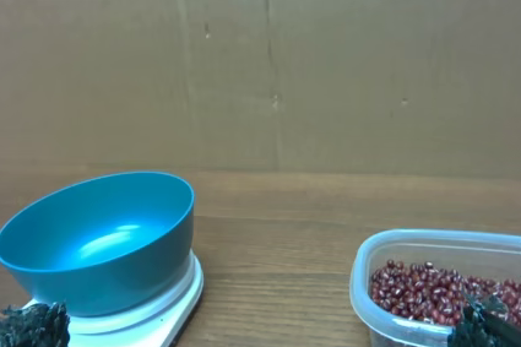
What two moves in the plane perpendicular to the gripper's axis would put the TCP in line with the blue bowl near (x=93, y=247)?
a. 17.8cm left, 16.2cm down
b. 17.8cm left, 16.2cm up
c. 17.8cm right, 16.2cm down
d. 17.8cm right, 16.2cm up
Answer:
a. 17.8cm left, 16.2cm down
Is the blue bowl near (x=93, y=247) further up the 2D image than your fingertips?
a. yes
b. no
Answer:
a. yes
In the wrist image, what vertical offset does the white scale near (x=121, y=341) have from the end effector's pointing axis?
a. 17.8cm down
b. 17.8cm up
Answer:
a. 17.8cm down
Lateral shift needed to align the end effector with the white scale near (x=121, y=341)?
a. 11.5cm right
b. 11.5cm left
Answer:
b. 11.5cm left
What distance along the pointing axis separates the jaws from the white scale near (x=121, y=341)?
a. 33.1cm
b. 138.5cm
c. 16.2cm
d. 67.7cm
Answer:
c. 16.2cm
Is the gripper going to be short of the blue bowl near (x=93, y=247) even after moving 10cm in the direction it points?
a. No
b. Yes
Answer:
b. Yes
